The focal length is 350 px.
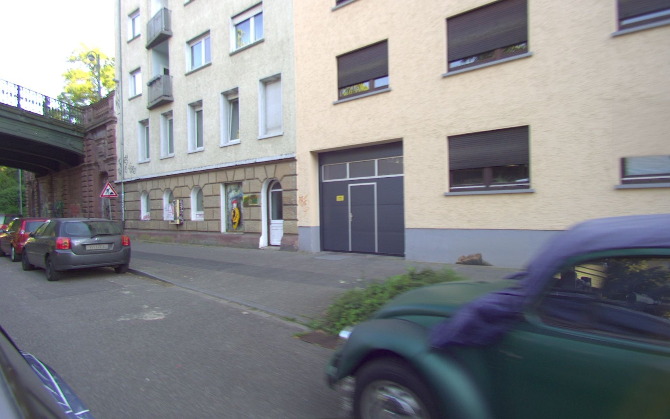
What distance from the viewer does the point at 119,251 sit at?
8.79 metres

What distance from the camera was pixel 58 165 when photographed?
1087 inches

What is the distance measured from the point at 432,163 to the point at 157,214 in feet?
43.3

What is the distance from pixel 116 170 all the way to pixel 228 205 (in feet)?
30.7

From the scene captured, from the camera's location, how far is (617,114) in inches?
250

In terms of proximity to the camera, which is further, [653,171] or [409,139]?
[409,139]

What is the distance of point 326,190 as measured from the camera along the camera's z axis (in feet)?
36.1

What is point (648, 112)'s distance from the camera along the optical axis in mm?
6198

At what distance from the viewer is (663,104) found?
597cm

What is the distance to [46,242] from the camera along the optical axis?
8.32 meters

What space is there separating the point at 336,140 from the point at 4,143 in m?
21.3

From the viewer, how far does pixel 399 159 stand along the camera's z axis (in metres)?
9.45

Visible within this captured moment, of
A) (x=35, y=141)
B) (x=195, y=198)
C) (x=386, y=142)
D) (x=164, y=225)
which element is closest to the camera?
(x=386, y=142)

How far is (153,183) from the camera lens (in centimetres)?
1640

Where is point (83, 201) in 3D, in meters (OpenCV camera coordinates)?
(-15.19, -0.38, 21.49)

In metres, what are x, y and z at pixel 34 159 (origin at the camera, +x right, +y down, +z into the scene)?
(-21.74, -3.50, 25.60)

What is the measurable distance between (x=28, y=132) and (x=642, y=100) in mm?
23947

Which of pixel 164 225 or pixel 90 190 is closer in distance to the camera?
pixel 164 225

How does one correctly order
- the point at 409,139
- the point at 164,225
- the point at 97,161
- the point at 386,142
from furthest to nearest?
the point at 97,161 > the point at 164,225 > the point at 386,142 > the point at 409,139

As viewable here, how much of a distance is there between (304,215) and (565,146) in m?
6.91

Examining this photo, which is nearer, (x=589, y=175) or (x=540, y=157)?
(x=589, y=175)

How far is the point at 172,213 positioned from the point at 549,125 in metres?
13.8

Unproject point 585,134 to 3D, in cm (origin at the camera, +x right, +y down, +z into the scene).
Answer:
(487, -136, 662)
